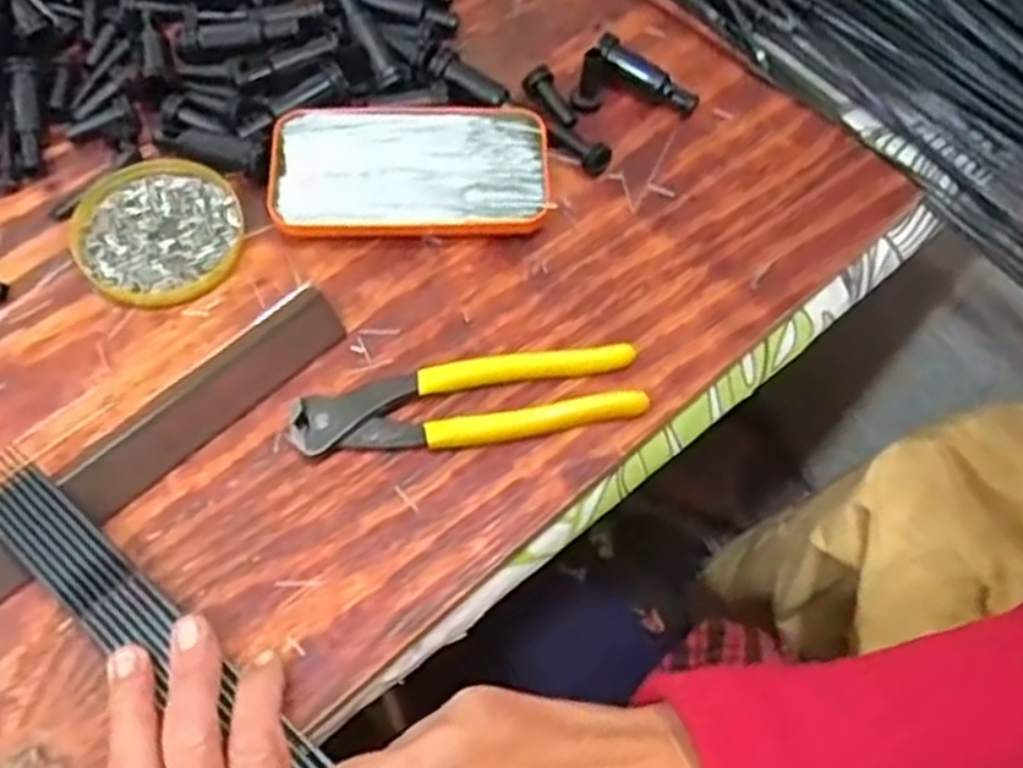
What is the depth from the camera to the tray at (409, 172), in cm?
50.6
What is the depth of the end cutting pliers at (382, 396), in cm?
45.0
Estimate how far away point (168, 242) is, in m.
0.483
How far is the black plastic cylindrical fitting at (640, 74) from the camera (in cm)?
54.6
